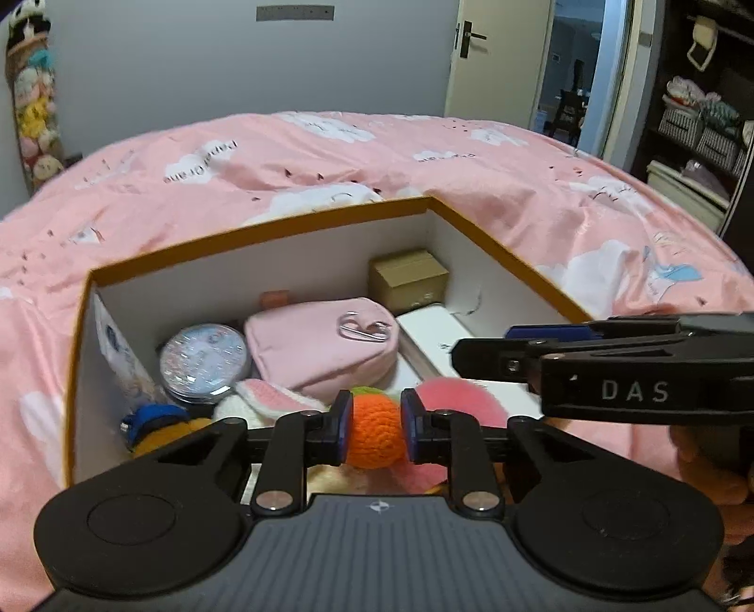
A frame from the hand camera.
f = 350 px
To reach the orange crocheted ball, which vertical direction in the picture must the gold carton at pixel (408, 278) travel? down
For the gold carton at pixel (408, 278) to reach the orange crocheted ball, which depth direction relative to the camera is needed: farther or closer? closer
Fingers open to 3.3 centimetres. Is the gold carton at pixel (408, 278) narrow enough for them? no
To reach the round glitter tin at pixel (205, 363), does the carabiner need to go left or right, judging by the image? left
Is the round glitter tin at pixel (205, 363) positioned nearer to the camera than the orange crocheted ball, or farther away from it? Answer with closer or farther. farther
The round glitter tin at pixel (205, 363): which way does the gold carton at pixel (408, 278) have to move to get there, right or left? left
